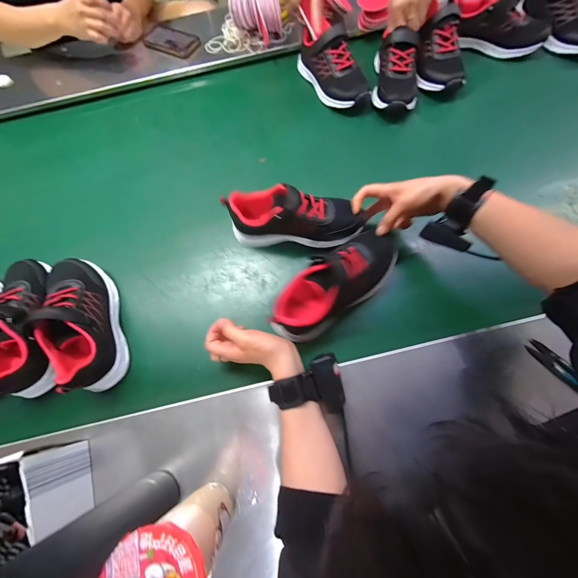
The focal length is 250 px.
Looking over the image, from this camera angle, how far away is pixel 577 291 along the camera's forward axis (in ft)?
0.836

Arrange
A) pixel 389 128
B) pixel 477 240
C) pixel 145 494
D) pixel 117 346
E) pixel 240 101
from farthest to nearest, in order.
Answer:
pixel 240 101
pixel 389 128
pixel 117 346
pixel 477 240
pixel 145 494

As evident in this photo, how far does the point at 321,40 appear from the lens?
52.6 centimetres

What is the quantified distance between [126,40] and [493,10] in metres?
0.881

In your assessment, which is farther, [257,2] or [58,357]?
[257,2]

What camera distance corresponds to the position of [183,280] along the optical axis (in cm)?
46.1

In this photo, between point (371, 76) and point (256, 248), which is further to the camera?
point (371, 76)

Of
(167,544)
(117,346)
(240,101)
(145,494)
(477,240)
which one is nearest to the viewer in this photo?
(167,544)

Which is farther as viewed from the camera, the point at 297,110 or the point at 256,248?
the point at 297,110

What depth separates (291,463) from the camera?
290mm

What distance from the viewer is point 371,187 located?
397 mm

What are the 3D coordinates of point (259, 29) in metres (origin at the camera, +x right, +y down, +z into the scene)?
(-0.072, -0.639, 0.606)

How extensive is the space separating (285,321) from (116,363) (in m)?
0.288

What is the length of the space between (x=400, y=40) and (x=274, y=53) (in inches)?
12.81

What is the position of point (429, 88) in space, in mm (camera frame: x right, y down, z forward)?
(312, -445, 548)

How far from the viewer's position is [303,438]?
0.962 ft

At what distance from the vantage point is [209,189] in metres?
0.546

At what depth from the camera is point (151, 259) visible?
1.597ft

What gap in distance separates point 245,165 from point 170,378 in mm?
456

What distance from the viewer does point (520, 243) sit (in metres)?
0.306

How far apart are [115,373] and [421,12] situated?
876mm

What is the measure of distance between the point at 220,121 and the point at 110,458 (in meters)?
0.708

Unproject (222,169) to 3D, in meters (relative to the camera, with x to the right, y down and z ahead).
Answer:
(-0.149, -0.268, 0.554)
